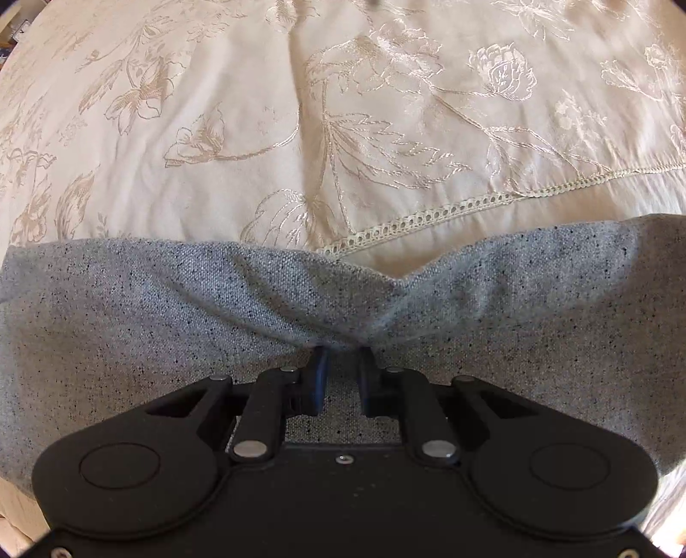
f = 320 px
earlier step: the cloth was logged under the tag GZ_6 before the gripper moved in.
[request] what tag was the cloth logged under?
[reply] it was logged under the tag GZ_6.
[request] What is the depth value of the point at [531, 75] (metres)? Use a full sentence.
[reply] The estimated depth of the point at [531, 75] from the camera is 0.157 metres.
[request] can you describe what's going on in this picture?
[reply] a black two-fingered gripper is reaching over a piece of grey fabric, with its fingertips at a gathered spot in the cloth. the fabric lies on a shiny cream cover with embroidered flowers and a lacy trim.
[request] Depth comparison between the point at [171, 309] and the point at [276, 108]: which is farther? Use a full sentence.
[reply] Checking the point at [171, 309] against the point at [276, 108], the farther from the camera turns out to be the point at [276, 108].
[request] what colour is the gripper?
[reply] it's black.
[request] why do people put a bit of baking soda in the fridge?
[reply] it helps soak up bad smells.
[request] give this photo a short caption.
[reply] a robot gripper at work on some cloth laid over a floral embroidered cover.
